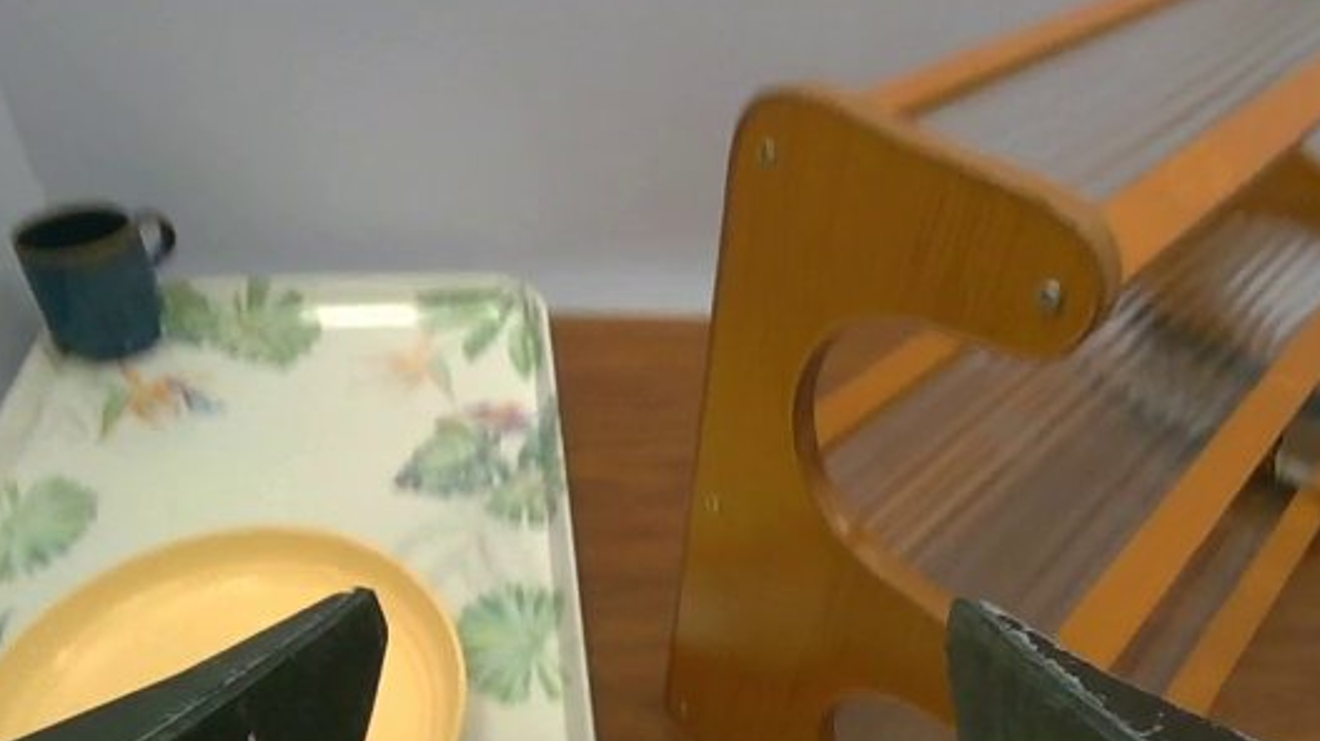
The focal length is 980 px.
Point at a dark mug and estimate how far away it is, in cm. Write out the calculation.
Position in the image: (88, 256)
Endpoints: (93, 204), (93, 359)
Size in pixels = 359 − 204 = 155 px
Actual size ≈ 9.3 cm
Distance from the camera = focal length × actual size ÷ size in pixels = 980 × 9.3 ÷ 155 = 58.8 cm
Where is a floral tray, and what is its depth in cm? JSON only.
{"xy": [379, 411], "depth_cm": 58.8}
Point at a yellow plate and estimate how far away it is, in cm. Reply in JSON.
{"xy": [189, 599], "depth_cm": 45.9}
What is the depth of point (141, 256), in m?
0.577
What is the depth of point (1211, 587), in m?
0.547
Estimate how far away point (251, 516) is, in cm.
51.7
